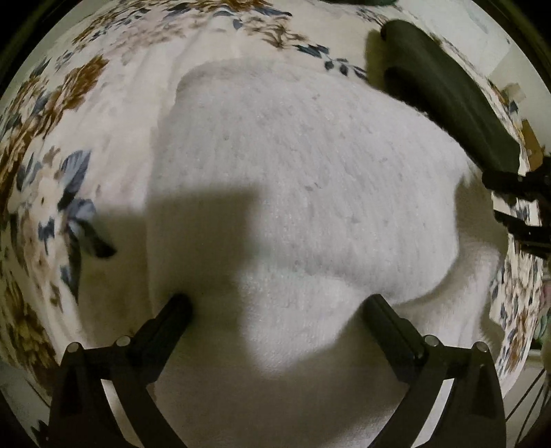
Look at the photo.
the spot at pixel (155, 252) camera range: 9.3 cm
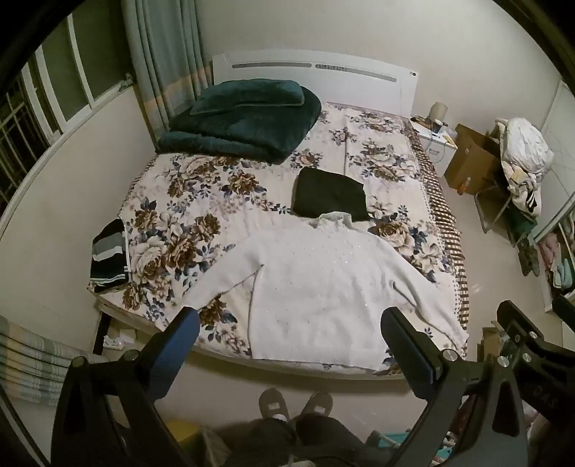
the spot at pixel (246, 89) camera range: 109.8 cm
